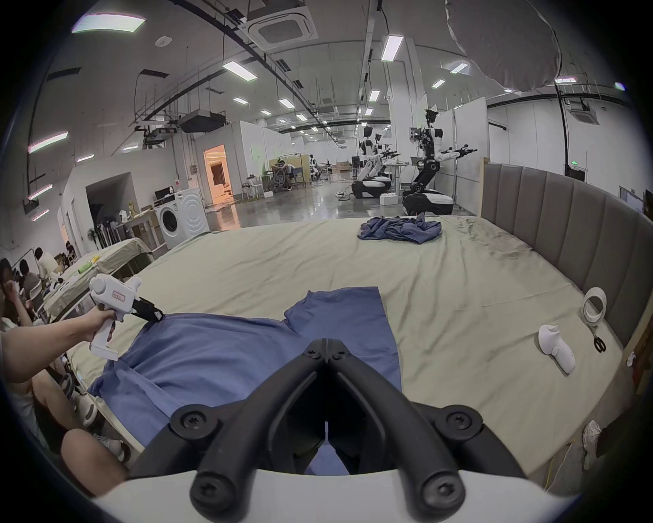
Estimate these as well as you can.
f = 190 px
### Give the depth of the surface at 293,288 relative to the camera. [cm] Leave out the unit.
49.8

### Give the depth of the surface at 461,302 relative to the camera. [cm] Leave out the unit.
37.1

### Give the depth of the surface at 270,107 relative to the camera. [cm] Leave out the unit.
599.0

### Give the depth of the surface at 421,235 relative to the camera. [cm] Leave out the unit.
68.9

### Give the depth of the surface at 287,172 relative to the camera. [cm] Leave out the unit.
656.3

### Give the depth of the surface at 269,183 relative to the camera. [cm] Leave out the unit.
652.8

